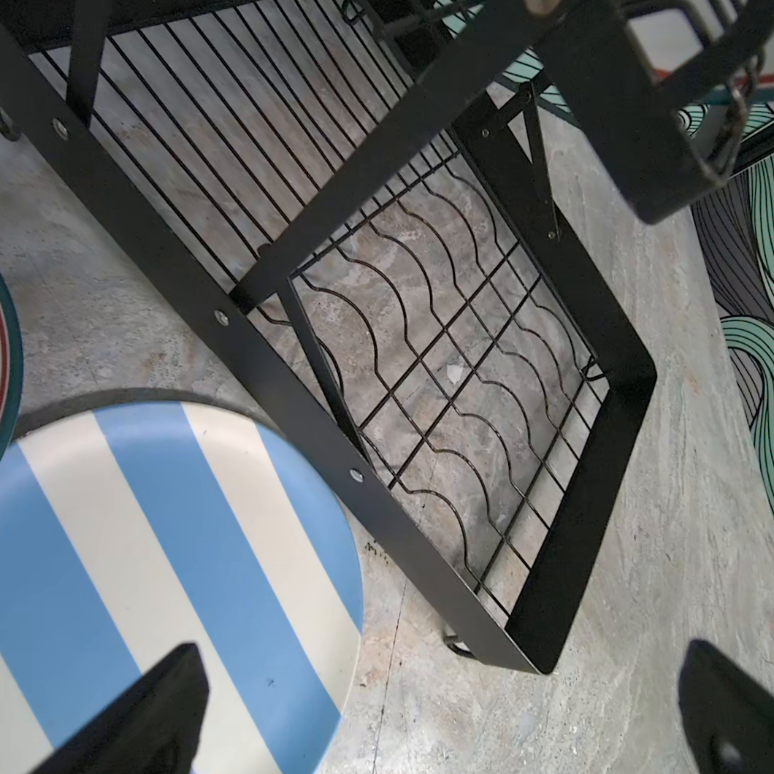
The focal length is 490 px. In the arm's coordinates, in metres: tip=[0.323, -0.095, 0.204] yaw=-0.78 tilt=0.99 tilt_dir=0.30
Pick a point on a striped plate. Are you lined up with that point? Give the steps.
Striped plate: at (153, 527)
Where the gripper would land, going straight down: (206, 615)
Gap right in the picture ≈ -0.030 m
Gap up in the picture ≈ 0.038 m
Picture right, in the arm's axes = (cos(yaw), sin(yaw)) = (cos(-0.78), sin(-0.78)) = (0.711, -0.703)
Picture up, in the arm's axes = (-sin(yaw), cos(yaw)) = (0.703, 0.711)
Move = gap right × picture right + gap up × picture up = -0.030 × (0.711, -0.703) + 0.038 × (0.703, 0.711) = (0.005, 0.048) m
Goal = tip + move = (0.323, -0.095) + (0.005, 0.048) = (0.328, -0.047) m
Length of the move = √(0.005² + 0.048²) = 0.048 m
Lined up (within 0.02 m)? 0.048 ≥ 0.02, so no
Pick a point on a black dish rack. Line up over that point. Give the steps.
Black dish rack: at (241, 83)
Where the gripper would land, going straight down: (206, 615)
Gap right in the picture ≈ -0.028 m (as if seen from straight overhead; perspective puts the point's pixel right of the landing spot)
Gap up in the picture ≈ 0.291 m
Picture right, in the arm's axes = (cos(yaw), sin(yaw)) = (cos(-0.78), sin(-0.78)) = (0.711, -0.703)
Picture up, in the arm's axes = (-sin(yaw), cos(yaw)) = (0.703, 0.711)
Move = gap right × picture right + gap up × picture up = -0.028 × (0.711, -0.703) + 0.291 × (0.703, 0.711) = (0.185, 0.227) m
Goal = tip + move = (0.323, -0.095) + (0.185, 0.227) = (0.508, 0.132) m
Length of the move = √(0.185² + 0.227²) = 0.293 m
Lined up before moving (within 0.02 m)? 0.293 ≥ 0.02, so no
